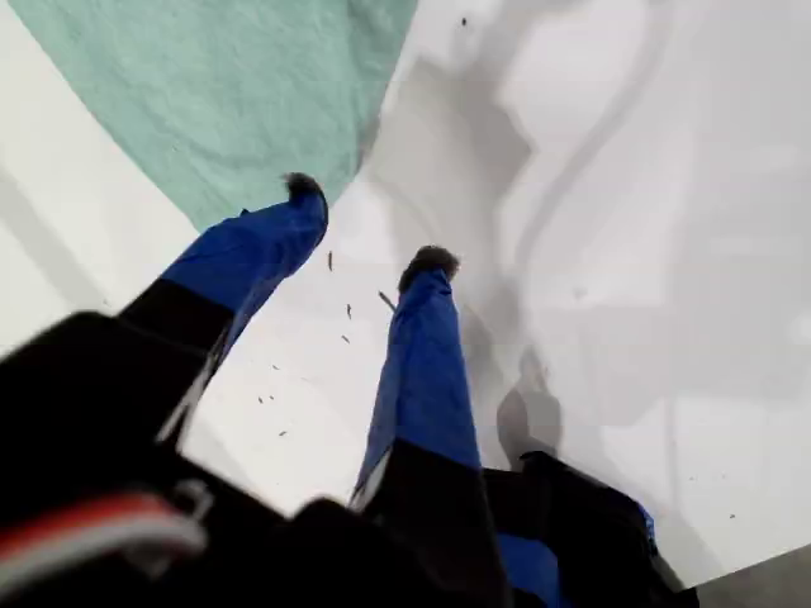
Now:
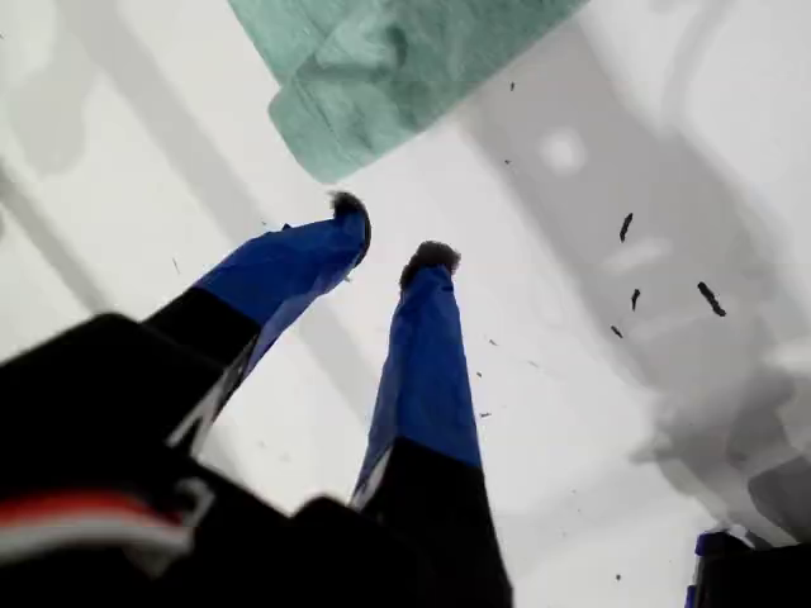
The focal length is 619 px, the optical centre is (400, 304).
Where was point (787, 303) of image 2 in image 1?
[399, 259]
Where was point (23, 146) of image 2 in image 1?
out of view
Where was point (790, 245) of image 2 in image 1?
[386, 220]
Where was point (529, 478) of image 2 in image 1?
[297, 447]
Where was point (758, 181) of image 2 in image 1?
[357, 184]
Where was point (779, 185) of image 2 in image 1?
[368, 184]
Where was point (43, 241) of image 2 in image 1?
out of view
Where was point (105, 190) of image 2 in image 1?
out of view
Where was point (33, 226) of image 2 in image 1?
out of view
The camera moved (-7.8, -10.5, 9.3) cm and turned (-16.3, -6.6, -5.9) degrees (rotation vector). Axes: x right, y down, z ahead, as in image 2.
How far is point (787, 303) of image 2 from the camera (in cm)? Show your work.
Match in image 1: (399, 259)
Lens distortion: small
Without the rotation = (399, 259) rotated by (16.3, 6.6, 5.9) degrees = (488, 76)
Disparity in x = 488 − 787 = -299 px
Pixels from centre = 488 − 400 = 88 px
Depth = (focal length × move right − pixels from centre × move ahead) ÷ disparity = (619 × (-7.8) − 88 × 9.3) ÷ (-299) = (-4828.2 − 818.4) ÷ (-299) = -5646.6 ÷ (-299) = 18.9 cm
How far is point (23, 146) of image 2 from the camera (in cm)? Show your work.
Match in image 1: out of view, so can't triangulate
Depth by eye ≈ 29.6 cm
